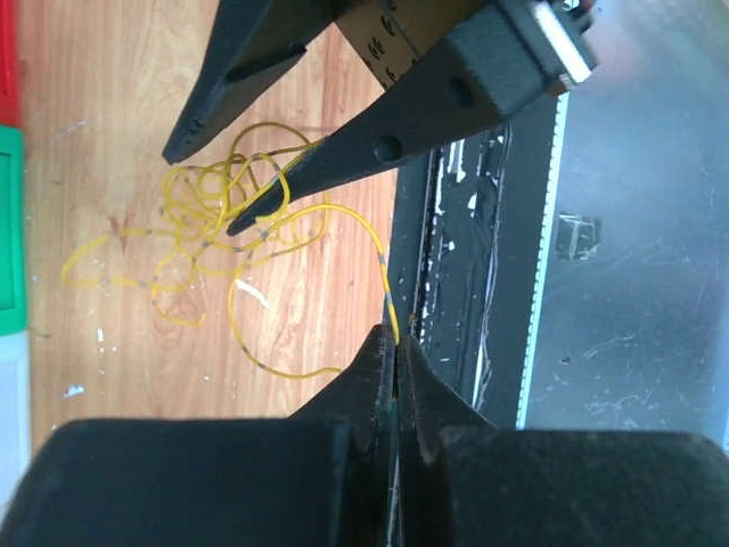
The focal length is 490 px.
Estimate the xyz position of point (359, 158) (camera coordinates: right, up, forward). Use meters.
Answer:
(-0.001, 0.032, 0.138)

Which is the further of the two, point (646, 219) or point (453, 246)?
point (646, 219)

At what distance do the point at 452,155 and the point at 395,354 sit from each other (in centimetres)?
34.1

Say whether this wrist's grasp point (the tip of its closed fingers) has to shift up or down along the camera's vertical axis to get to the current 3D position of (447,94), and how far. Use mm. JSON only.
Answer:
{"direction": "up", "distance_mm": 59}

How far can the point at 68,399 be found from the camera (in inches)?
13.88

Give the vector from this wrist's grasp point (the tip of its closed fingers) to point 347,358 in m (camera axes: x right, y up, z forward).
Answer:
(-0.023, -0.052, 0.270)

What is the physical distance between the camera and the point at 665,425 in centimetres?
56.5

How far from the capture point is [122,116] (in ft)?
1.12

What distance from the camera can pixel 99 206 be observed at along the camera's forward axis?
0.34 m

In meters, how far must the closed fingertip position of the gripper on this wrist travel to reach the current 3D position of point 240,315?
0.26

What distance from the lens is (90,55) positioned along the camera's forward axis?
0.33m

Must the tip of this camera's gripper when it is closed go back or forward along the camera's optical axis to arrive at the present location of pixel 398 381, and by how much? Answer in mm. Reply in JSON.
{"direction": "back", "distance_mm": 46}

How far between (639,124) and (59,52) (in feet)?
1.68

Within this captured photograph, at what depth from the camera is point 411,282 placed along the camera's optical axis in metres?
0.44

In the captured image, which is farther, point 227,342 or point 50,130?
point 227,342

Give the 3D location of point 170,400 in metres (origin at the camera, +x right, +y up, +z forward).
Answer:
(-0.144, -0.095, 0.375)

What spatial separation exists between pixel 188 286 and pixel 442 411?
32.0 cm

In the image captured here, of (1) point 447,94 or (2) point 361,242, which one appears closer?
(1) point 447,94

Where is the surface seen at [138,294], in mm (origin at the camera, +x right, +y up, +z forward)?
(-160, -15, 359)

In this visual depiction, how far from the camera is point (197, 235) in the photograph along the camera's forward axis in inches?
14.47

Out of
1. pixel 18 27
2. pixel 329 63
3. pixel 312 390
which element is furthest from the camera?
pixel 312 390

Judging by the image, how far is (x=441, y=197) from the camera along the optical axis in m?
0.43

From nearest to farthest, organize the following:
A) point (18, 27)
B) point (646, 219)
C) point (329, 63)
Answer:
point (18, 27), point (329, 63), point (646, 219)

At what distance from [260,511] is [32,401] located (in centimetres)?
38.9

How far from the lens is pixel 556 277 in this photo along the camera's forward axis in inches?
18.90

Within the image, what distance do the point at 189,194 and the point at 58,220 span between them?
0.08m

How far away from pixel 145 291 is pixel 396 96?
11.72 inches
